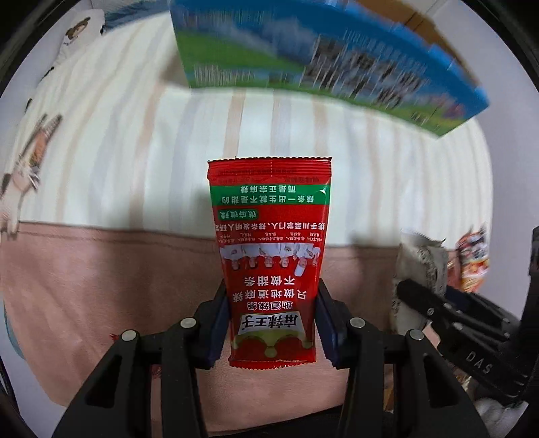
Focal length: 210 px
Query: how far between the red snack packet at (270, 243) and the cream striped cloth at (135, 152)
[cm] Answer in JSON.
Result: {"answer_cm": 17.6}
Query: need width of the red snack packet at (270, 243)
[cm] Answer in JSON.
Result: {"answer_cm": 4.5}
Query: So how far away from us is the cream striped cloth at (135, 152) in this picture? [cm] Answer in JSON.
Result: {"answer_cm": 16.3}
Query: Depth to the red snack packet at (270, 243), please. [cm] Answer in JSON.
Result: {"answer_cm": 8.7}
